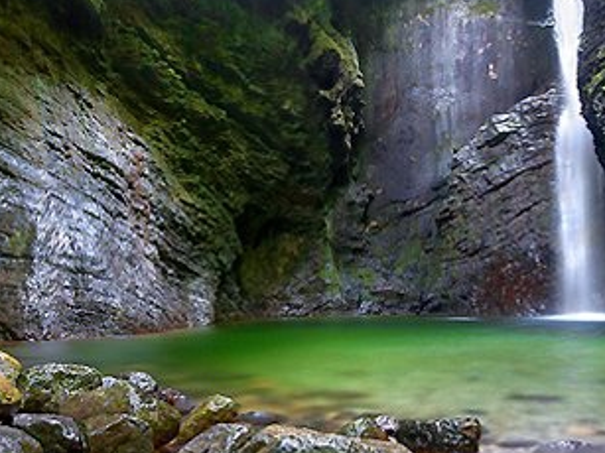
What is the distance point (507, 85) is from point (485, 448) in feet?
71.0

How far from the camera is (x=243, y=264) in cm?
1984

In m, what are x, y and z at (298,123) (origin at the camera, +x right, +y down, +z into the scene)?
(-0.06, -3.30, 20.32)

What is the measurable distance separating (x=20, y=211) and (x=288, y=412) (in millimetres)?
7804

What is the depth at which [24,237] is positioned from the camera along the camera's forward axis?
11201 millimetres

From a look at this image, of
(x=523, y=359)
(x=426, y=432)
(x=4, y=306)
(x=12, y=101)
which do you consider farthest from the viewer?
(x=12, y=101)

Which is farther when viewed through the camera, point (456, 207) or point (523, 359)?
point (456, 207)

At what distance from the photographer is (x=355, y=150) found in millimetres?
23806

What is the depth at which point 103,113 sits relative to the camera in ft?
50.0

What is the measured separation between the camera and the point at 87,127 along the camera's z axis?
14235mm

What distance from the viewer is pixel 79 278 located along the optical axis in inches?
475

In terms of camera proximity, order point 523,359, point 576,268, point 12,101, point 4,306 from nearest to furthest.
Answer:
point 523,359, point 4,306, point 12,101, point 576,268

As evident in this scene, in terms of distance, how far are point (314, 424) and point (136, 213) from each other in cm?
1056

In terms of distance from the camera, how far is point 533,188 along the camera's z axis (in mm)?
20865

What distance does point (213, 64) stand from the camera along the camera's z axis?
18693mm

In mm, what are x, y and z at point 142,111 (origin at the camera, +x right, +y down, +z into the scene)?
(-3997, -2942, 16763)

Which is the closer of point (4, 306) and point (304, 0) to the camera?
point (4, 306)

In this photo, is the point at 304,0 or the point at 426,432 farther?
the point at 304,0

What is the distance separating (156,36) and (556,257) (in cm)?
1379

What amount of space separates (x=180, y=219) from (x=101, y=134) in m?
2.85

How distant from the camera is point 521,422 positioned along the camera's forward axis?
4.74 meters

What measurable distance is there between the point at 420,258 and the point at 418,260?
0.10m

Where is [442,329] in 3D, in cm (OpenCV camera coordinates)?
(324, 238, 1421)
